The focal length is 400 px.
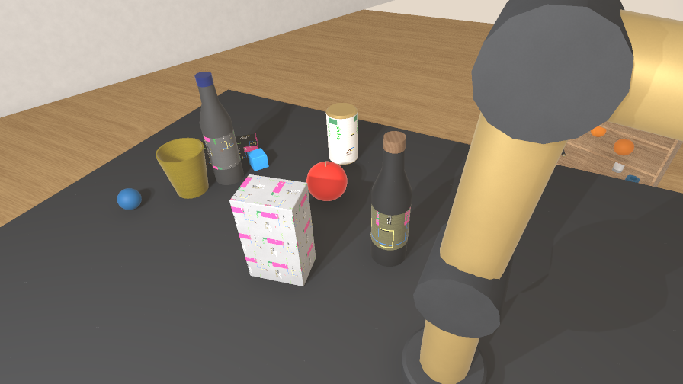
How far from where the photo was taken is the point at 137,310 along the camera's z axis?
61.4 cm

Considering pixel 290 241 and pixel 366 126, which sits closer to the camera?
pixel 290 241

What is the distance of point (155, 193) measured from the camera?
83.5cm

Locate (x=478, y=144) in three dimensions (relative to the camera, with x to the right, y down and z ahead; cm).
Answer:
(9.8, -3.4, 28.7)

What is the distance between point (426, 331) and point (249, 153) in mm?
574

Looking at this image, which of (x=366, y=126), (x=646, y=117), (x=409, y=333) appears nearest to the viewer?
(x=646, y=117)

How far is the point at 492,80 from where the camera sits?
231mm

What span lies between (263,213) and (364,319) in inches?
8.43

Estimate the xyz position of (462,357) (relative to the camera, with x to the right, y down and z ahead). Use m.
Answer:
(0.132, 0.181, 0.438)

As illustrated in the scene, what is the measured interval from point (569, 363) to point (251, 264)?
46.8 centimetres

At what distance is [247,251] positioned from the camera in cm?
61.8

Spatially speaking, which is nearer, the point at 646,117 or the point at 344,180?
the point at 646,117

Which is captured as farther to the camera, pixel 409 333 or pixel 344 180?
pixel 344 180

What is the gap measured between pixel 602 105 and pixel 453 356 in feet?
1.04

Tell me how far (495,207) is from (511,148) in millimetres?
51

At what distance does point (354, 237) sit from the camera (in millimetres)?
718

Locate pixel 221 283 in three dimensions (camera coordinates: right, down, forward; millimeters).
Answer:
(-194, 148, 648)

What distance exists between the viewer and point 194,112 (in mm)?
1110

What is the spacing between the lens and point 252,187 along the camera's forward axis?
0.58 metres

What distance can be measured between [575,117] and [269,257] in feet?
1.57

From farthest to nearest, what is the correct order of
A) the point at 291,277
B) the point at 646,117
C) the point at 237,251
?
1. the point at 237,251
2. the point at 291,277
3. the point at 646,117

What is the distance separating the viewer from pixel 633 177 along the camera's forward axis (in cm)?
203.6

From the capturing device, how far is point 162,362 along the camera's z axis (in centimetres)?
54.8
